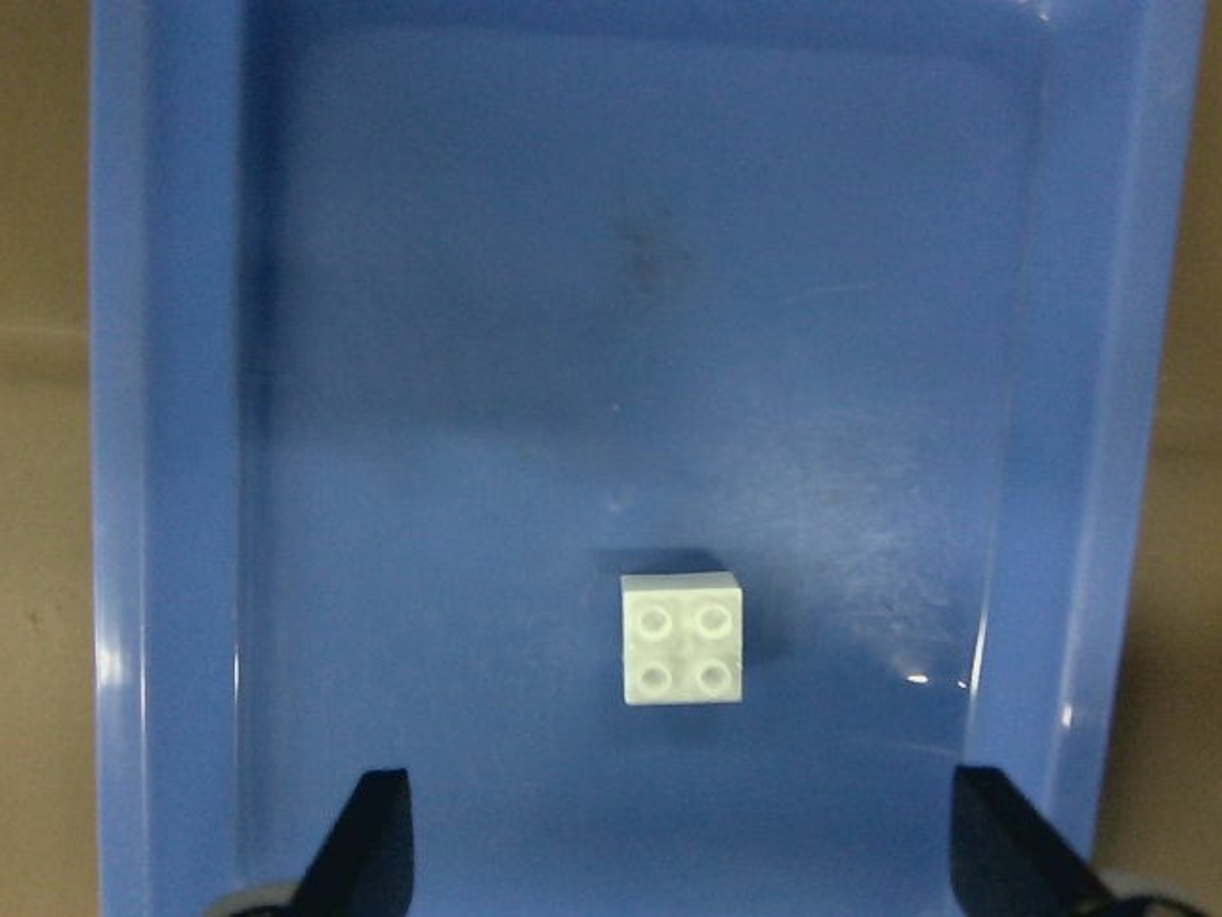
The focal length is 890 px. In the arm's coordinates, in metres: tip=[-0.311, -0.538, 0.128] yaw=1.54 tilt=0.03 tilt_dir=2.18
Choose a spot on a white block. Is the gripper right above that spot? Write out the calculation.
White block: pixel (680, 616)
Spot straight below the gripper: (650, 619)
Error right in the picture ≈ 0.010 m
Error up in the picture ≈ 0.001 m
Picture right, in the arm's axes = (cos(yaw), sin(yaw)) = (cos(1.54), sin(1.54)) = (0.031, 1.000)
Picture up, in the arm's axes = (-sin(yaw), cos(yaw)) = (-1.000, 0.031)
Move = error right × picture right + error up × picture up = 0.010 × (0.031, 1.000) + 0.001 × (-1.000, 0.031) = (-0.001, 0.010) m
Target = tip + move = (-0.311, -0.538) + (-0.001, 0.010) = (-0.312, -0.528) m
Length of the move = √((-0.001)² + 0.010²) = 0.010 m
Lined up (within 0.02 m)? 0.010 < 0.02, so yes
